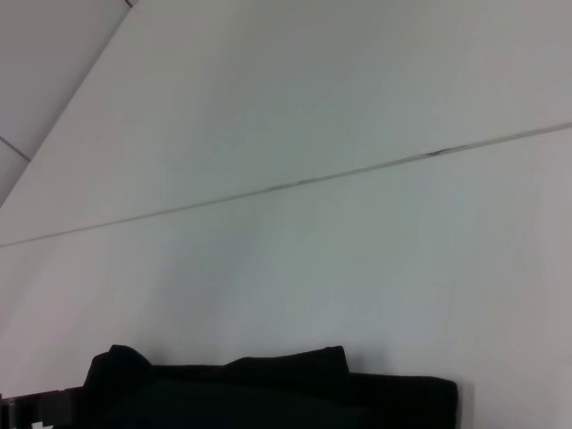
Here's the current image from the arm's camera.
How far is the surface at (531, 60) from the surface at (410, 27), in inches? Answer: My estimate is 5.4 inches.
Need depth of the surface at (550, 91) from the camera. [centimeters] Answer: The depth is 34.8 centimeters.
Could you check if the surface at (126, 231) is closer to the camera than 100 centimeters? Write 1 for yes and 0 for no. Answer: 1
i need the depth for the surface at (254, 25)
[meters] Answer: That's 0.686 meters.
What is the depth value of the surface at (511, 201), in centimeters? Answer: Maybe 31.5 centimeters.
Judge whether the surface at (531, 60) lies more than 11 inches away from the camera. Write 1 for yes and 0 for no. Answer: 1
